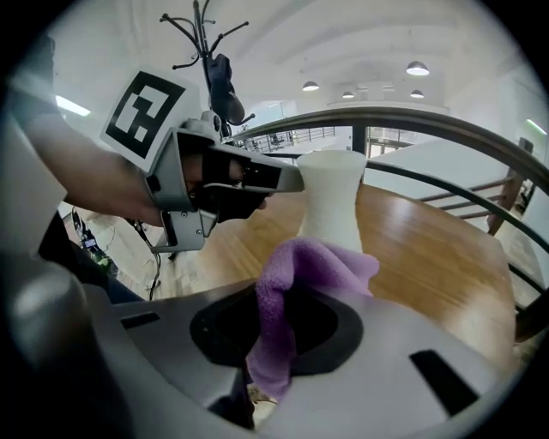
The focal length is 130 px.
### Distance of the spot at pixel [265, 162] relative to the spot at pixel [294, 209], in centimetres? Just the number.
31.9

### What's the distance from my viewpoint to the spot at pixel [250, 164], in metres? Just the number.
0.096

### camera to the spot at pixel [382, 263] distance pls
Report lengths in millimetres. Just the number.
207

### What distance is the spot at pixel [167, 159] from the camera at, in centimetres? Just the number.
6.1

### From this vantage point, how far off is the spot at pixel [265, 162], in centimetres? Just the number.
10.1

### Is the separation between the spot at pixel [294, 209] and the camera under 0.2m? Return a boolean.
False

